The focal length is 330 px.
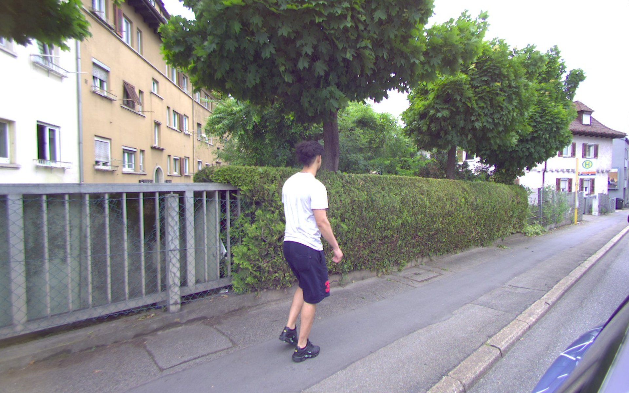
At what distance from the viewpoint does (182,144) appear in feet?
76.0

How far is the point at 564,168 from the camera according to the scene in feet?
87.3

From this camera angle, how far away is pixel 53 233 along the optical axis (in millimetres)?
2671

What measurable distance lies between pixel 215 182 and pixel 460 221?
5.52 metres

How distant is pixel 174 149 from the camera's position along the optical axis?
21.5 meters

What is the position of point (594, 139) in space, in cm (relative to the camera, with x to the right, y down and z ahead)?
(2422, -436, 2776)

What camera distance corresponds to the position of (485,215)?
7928 millimetres

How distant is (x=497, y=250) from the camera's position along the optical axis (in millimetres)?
7691

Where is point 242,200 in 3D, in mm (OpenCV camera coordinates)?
(-769, 90, 3693)

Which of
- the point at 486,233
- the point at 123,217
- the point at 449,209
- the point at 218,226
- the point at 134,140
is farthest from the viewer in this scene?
the point at 134,140

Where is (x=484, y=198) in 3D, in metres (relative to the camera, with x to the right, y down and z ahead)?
(4.14, 0.15, 7.76)

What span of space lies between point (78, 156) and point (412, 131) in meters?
11.6

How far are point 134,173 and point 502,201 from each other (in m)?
15.7

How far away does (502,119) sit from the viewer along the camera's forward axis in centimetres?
691

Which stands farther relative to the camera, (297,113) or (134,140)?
(134,140)

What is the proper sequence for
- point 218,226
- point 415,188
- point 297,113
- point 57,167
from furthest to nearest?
point 57,167 > point 415,188 > point 297,113 > point 218,226

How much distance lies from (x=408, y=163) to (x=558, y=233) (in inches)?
234

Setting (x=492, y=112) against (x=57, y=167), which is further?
(x=57, y=167)

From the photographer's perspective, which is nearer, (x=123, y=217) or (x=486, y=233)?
(x=123, y=217)

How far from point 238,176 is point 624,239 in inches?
572

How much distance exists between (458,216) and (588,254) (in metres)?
3.90

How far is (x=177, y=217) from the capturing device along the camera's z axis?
3098mm

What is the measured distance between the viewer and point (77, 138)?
38.7ft
